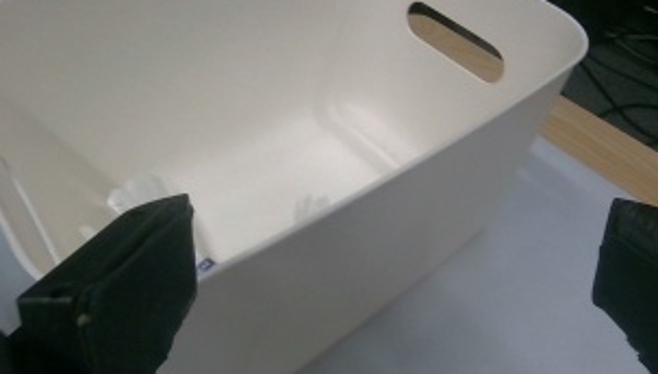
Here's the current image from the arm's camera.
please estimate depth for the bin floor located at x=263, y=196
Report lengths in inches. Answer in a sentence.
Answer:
I'd estimate 13.2 inches.
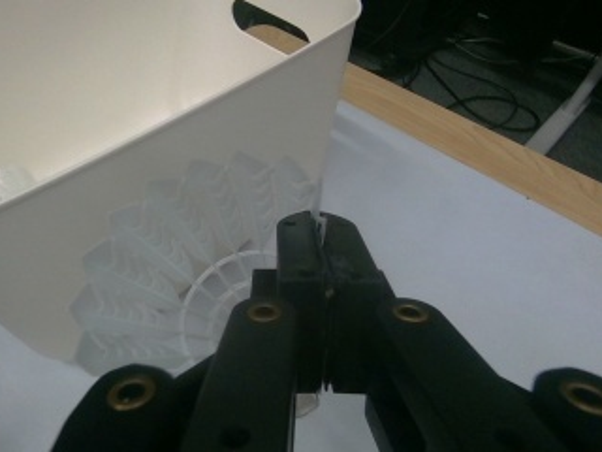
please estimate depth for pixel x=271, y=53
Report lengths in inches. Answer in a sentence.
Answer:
I'd estimate 12.6 inches.
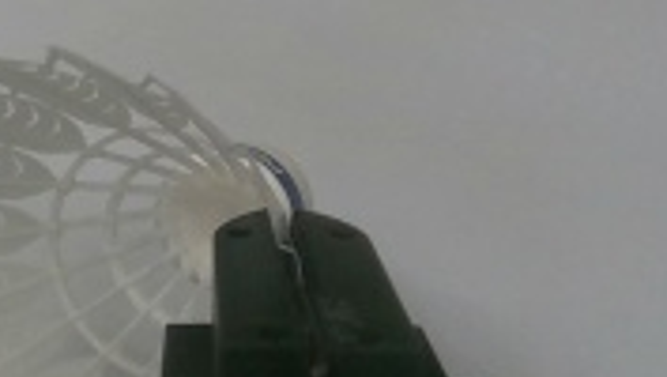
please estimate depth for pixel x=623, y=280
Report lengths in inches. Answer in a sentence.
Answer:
I'd estimate 9.0 inches.
